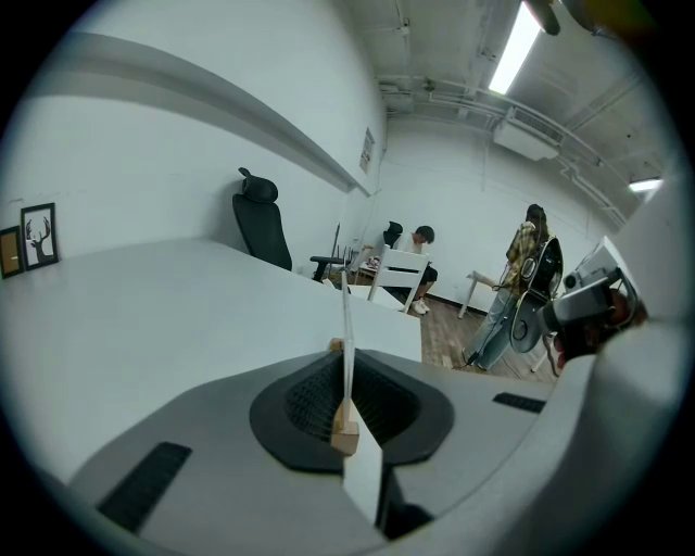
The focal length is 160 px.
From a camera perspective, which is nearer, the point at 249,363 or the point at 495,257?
the point at 249,363

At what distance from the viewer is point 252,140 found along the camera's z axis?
2.207 ft

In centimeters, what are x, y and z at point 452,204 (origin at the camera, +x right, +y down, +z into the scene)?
(152.4, -101.4, 201.4)

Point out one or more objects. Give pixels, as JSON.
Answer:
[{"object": "holder", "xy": [345, 428]}, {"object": "card", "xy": [349, 353]}]

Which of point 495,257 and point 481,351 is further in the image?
point 495,257

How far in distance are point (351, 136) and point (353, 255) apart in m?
1.42

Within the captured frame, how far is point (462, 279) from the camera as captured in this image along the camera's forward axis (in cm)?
219.4

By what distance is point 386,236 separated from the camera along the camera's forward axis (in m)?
2.18

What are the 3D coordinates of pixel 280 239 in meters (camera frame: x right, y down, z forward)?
(-0.395, -0.217, 0.945)

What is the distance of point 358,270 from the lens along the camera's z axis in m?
1.94

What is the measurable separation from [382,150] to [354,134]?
3.525 ft

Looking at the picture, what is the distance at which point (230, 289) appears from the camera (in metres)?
0.31

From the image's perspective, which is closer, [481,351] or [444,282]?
[481,351]

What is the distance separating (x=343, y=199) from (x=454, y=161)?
1.76m

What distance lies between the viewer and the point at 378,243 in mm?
2503

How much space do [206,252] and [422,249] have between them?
246.1 centimetres

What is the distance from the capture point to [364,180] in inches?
74.53

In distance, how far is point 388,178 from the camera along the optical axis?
2.23 meters
